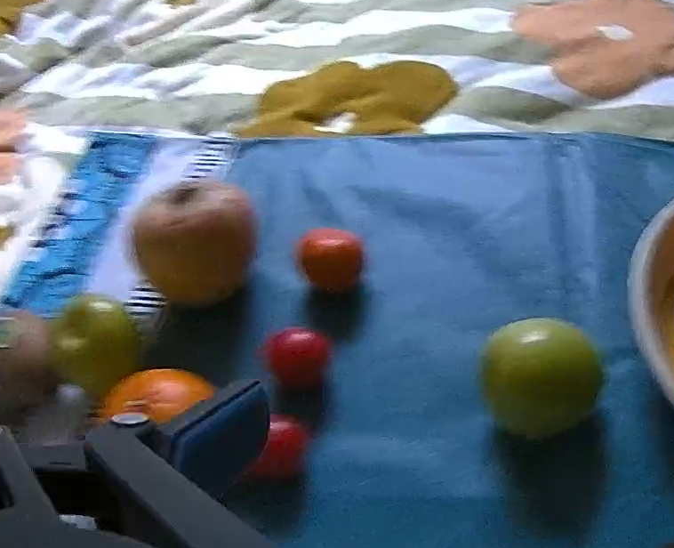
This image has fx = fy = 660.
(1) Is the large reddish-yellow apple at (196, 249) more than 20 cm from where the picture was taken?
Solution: yes
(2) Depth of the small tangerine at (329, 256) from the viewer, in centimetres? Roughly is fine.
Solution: roughly 35 cm
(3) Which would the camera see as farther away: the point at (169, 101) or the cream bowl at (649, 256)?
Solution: the point at (169, 101)
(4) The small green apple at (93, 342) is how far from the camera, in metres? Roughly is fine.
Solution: roughly 0.31 m
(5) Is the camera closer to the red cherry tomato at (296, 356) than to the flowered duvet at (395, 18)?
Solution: yes
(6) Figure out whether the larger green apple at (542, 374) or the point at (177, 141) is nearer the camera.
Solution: the larger green apple at (542, 374)
